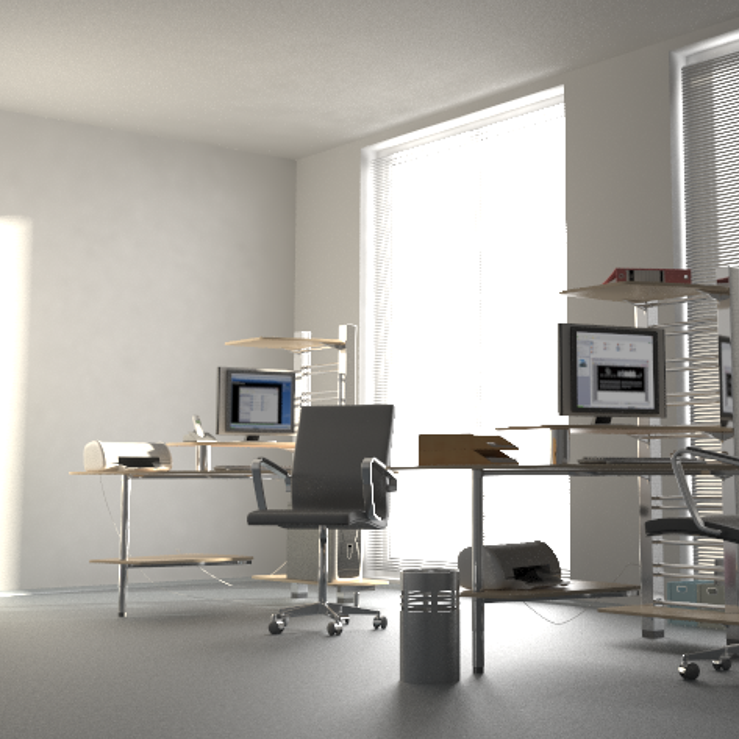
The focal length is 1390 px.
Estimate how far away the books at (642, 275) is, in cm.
587.4
